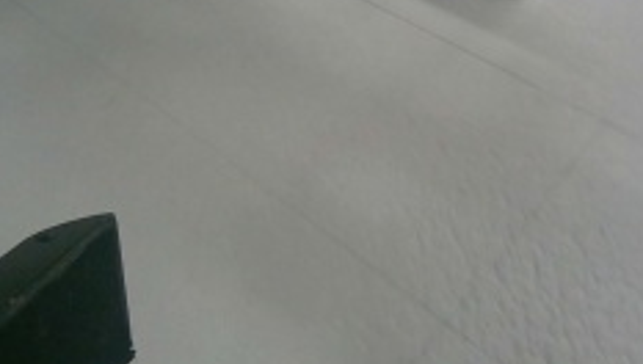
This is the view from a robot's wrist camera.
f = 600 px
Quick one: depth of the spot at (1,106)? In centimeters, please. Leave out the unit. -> 26.2
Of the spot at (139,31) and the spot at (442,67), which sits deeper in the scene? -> spot at (139,31)
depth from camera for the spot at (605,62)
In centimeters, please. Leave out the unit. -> 21.9
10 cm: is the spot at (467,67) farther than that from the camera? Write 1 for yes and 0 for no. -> 1
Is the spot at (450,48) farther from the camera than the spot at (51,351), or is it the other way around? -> spot at (450,48)
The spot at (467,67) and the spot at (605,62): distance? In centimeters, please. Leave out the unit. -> 5.1
